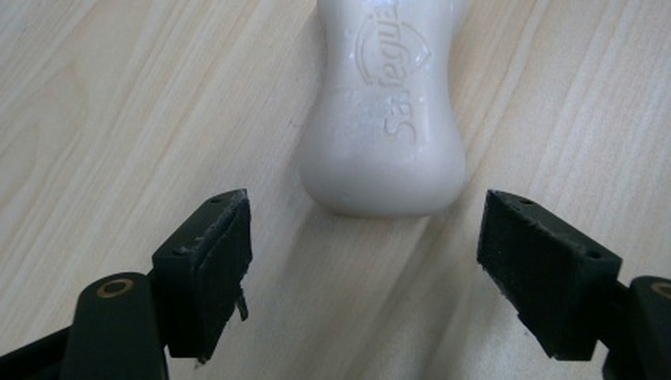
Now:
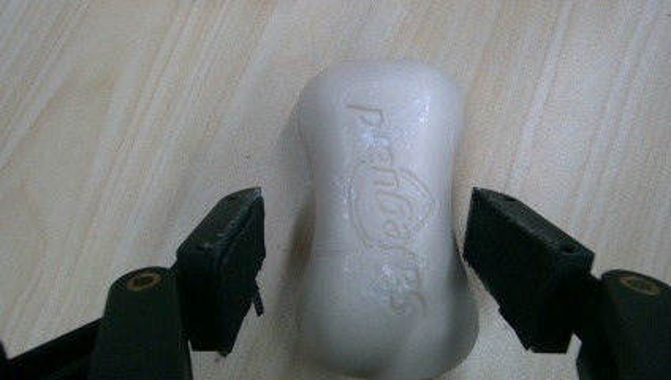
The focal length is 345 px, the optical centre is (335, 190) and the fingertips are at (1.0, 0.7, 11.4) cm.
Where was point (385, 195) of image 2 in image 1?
[388, 43]
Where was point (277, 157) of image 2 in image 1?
[297, 47]
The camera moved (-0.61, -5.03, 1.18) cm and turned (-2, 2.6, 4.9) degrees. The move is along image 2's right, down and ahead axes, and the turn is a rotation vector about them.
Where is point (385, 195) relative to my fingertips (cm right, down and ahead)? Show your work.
In image 1: (388, 43)
Lens distortion: small
Corrected for the turn = (388, 43) rotated by (2, -2.6, -4.9) degrees = (359, 26)
Shift in y = 26 - 195 = -169 px
Pixels from centre = 26 - 190 = -164 px
Depth = (focal length * move down - pixels from centre * move ahead) / shift = (345 * (-5.03) - (-164) * 1.18) / (-169) = (-1735.35 - (-193.52)) / (-169) = -1541.83 / (-169) = 9.1 cm
Right of the camera = (x - centre x) * depth / focal length = (385 - 335) * 9.1 / 345 = 1.3 cm
Down from the camera = (y - centre y) * depth / focal length = (195 - 190) * 9.1 / 345 = 0.1 cm
Offset = (right, down, depth) - fingertips = (1.3, 0.1, 9.1) - (1.0, 0.7, 11.4) = (0.3, -0.6, -2.3) cm
Between the fingers? maybe
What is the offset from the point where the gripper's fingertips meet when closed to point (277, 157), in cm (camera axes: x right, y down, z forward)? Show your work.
In image 1: (297, 47)
Lens distortion: small
Corrected for the turn = (297, 47) rotated by (2, -2.6, -4.9) degrees = (267, 36)
Shift in y = 36 - 157 = -121 px
Pixels from centre = 36 - 190 = -154 px
Depth = (focal length * move down - pixels from centre * move ahead) / shift = (345 * (-5.03) - (-154) * 1.18) / (-121) = (-1735.35 - (-181.72)) / (-121) = -1553.63 / (-121) = 12.8 cm
Right of the camera = (x - centre x) * depth / focal length = (277 - 335) * 12.8 / 345 = -2.2 cm
Down from the camera = (y - centre y) * depth / focal length = (157 - 190) * 12.8 / 345 = -1.2 cm
Offset = (right, down, depth) - fingertips = (-2.2, -1.2, 12.8) - (1.0, 0.7, 11.4) = (-3.2, -1.9, 1.4) cm
Between the fingers? no
